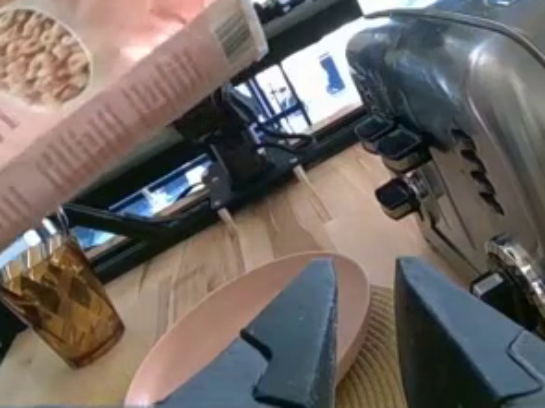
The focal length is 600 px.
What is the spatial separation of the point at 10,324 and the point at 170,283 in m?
0.257

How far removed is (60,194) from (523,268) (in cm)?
22.3

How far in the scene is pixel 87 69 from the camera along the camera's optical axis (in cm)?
31.5

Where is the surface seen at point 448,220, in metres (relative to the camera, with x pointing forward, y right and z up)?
(0.347, 0.104, -0.010)

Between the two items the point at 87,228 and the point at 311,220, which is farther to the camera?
the point at 87,228

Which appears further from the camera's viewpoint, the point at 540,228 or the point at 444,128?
the point at 444,128

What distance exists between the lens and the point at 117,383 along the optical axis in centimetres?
53.8

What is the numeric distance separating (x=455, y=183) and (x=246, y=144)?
494 mm

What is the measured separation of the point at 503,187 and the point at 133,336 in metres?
0.464

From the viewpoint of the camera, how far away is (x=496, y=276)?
249 mm

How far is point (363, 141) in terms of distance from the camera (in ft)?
1.068

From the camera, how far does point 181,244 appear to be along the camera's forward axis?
0.762 metres

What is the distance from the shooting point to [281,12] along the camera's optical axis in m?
1.113

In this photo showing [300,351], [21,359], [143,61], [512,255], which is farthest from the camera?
[21,359]

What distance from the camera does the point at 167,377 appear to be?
464 millimetres

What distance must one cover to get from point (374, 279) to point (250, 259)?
182 mm

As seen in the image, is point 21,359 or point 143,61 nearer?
point 143,61

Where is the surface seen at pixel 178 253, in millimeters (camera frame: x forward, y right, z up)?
(743, -113, -60)

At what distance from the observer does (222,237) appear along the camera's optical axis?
71.6 cm

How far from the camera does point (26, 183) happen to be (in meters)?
0.297

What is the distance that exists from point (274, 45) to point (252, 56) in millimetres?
755

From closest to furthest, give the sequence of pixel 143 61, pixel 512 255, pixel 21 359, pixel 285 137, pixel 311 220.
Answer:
pixel 512 255 → pixel 143 61 → pixel 311 220 → pixel 21 359 → pixel 285 137

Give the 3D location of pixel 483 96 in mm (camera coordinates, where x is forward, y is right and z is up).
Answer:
(201, 73, 37)
